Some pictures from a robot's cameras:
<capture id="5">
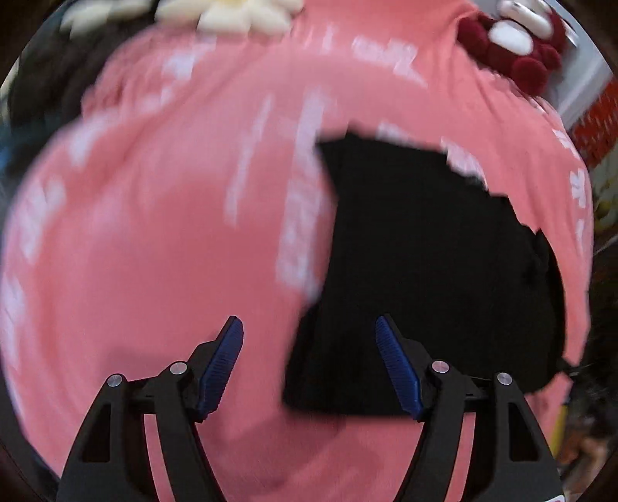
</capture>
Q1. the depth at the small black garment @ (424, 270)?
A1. approximately 0.174 metres

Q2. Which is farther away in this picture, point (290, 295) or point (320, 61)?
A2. point (320, 61)

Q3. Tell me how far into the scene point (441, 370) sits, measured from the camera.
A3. approximately 0.068 metres

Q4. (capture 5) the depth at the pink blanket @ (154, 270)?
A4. approximately 0.151 metres

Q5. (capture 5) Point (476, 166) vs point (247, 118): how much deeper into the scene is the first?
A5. approximately 0.069 metres

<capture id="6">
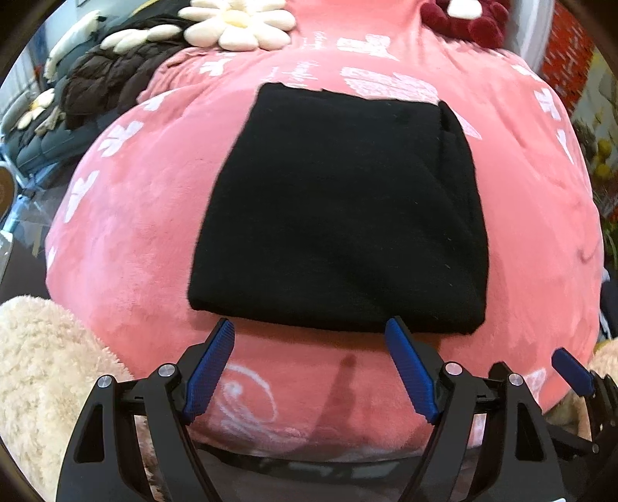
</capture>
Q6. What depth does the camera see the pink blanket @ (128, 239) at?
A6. approximately 0.180 metres

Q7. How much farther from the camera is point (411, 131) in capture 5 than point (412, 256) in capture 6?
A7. 0.143 metres

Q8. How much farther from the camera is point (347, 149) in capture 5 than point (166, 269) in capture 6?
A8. 0.046 metres

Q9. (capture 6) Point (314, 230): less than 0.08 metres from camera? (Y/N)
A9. N

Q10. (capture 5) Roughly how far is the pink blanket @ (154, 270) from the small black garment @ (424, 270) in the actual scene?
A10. approximately 0.208 metres

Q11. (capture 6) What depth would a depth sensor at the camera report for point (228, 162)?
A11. approximately 0.159 metres

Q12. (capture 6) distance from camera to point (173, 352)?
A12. approximately 0.140 metres

